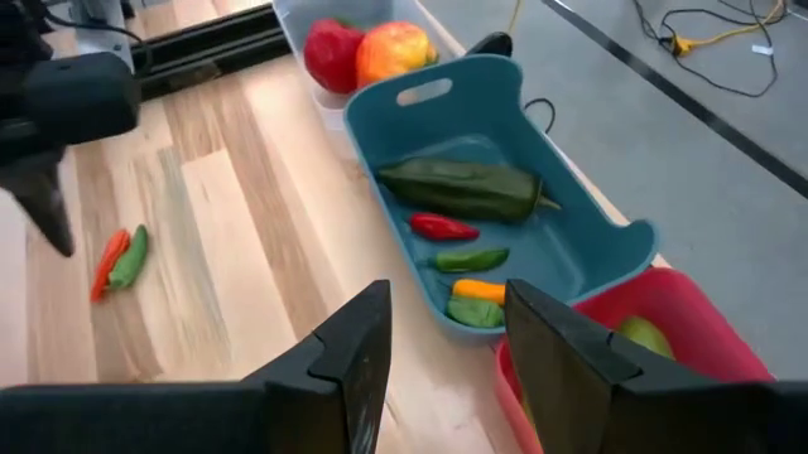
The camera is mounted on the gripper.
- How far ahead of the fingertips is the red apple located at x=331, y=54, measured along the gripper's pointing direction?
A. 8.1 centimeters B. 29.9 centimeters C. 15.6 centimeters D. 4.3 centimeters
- B.
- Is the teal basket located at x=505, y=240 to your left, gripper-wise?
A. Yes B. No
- B.
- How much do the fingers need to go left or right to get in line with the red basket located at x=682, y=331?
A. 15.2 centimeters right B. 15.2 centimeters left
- A.
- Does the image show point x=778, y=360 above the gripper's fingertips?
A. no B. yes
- A.
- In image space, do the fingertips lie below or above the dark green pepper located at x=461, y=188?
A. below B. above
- A.
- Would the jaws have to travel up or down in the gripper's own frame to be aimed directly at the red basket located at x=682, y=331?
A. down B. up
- A.
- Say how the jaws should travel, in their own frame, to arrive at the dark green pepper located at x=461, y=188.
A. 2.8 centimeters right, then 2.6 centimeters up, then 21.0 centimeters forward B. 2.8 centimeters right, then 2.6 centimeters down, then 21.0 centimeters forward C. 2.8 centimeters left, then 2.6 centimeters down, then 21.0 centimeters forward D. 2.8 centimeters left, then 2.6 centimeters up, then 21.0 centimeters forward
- B.
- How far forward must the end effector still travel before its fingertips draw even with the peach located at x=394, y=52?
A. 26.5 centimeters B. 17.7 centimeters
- A.
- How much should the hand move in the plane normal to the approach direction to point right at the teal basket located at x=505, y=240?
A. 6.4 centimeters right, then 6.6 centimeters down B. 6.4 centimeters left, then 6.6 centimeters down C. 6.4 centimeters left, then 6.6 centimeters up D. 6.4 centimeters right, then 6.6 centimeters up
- A.
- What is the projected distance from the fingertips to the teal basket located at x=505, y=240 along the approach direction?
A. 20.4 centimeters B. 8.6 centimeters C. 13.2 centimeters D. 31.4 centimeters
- A.
